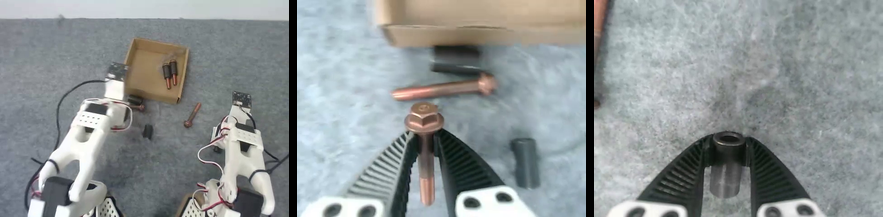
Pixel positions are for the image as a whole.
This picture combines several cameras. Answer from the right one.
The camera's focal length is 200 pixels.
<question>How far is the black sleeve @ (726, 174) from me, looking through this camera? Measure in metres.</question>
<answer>0.11 m from the camera.</answer>
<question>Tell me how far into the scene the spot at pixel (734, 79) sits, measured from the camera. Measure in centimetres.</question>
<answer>Around 12 cm.</answer>
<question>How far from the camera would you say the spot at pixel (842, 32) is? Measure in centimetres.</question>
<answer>11 cm.</answer>
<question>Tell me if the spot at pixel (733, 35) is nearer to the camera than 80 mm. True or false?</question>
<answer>False</answer>
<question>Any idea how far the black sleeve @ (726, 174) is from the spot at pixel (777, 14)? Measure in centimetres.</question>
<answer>It comes to 9 cm.</answer>
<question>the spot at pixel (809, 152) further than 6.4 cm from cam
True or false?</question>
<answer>True</answer>
